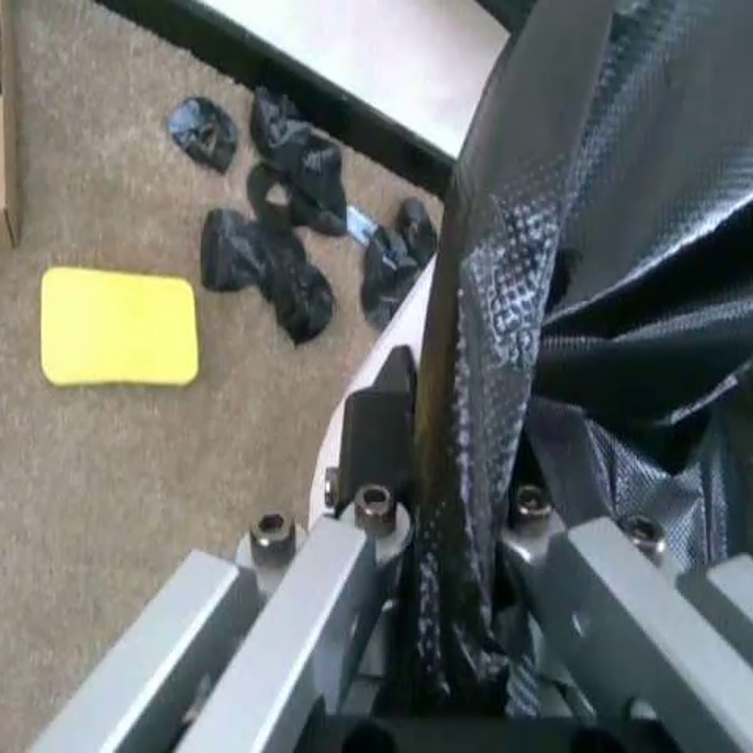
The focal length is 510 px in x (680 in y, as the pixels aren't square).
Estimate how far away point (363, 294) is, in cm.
55.7
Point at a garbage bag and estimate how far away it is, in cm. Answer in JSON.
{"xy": [203, 129], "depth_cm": 49.3}
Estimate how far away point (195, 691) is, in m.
0.071
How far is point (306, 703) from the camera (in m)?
0.066
